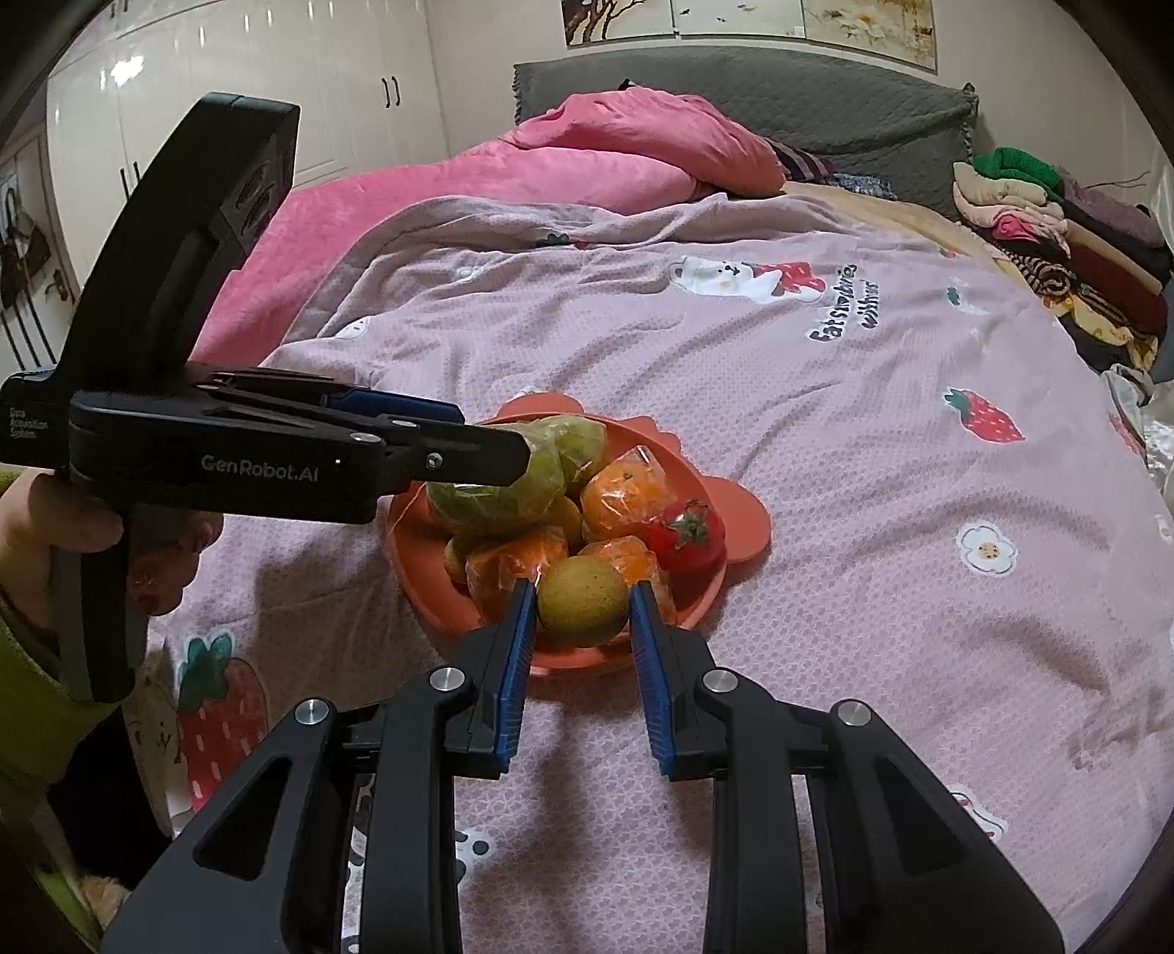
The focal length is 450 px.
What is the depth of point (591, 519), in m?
0.182
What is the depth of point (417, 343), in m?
0.308
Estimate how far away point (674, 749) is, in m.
0.062
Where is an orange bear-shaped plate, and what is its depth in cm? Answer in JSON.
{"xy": [741, 528], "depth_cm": 17.3}
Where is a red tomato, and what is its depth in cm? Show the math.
Location: (686, 536)
Endpoints: (656, 558), (718, 517)
Apparent span = sqrt((718 - 656)**2 + (558 - 517)**2) = 74 px
Real span ~ 2.7 cm
Depth = focal length * real span / apparent span = 450 * 2.7 / 74 = 16.4 cm
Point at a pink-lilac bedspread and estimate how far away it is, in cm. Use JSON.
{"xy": [844, 440], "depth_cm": 21.1}
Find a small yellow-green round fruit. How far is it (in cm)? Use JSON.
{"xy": [583, 602], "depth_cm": 11.2}
